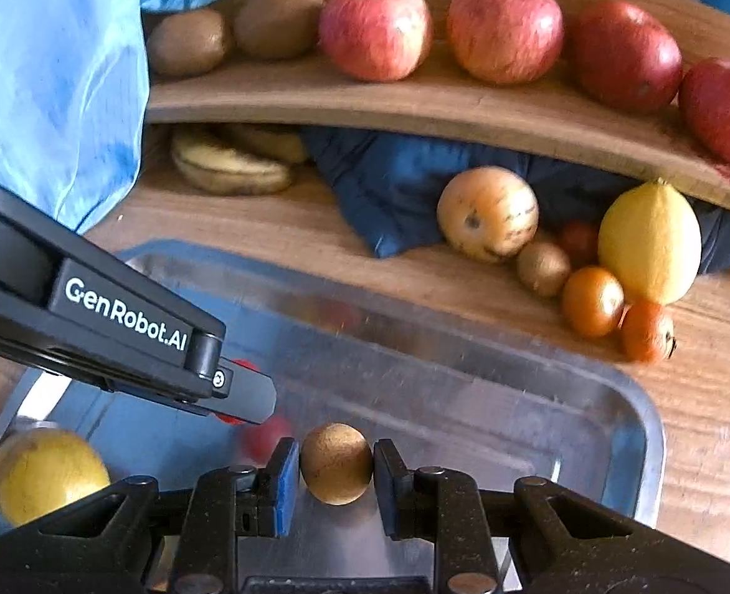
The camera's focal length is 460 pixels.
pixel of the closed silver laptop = closed silver laptop not visible
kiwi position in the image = (336,463)
